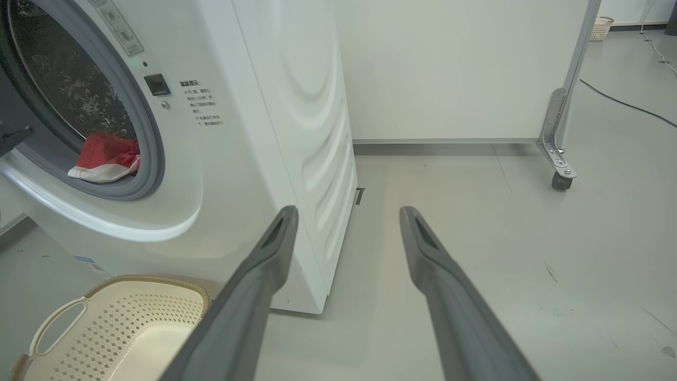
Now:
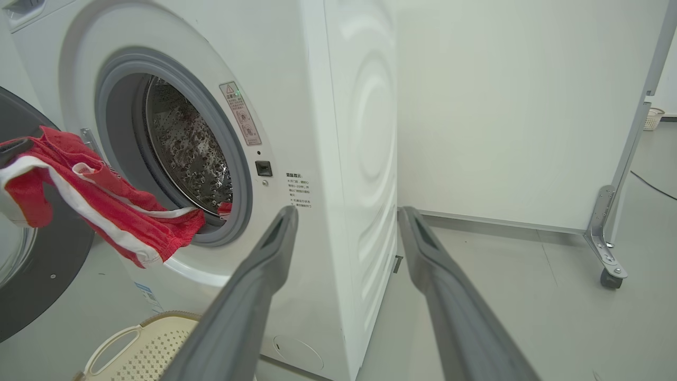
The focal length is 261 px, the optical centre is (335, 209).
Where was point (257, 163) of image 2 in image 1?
[147, 79]
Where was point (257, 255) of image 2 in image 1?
on the gripper
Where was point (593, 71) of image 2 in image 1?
out of view
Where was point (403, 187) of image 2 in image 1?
[357, 114]
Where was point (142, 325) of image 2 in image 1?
[86, 296]
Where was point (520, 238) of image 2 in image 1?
[477, 155]
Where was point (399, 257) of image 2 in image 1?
[360, 189]
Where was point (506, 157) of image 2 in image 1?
[459, 67]
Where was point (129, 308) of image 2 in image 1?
[81, 284]
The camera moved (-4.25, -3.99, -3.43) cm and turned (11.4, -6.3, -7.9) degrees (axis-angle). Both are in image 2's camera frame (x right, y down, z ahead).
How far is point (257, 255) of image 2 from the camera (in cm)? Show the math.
In image 1: it moves with the camera, so can't triangulate
Estimated depth ≈ 8.6 cm
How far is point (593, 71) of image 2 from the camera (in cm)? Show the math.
In image 1: out of view, so can't triangulate
Estimated depth ≈ 57.2 cm
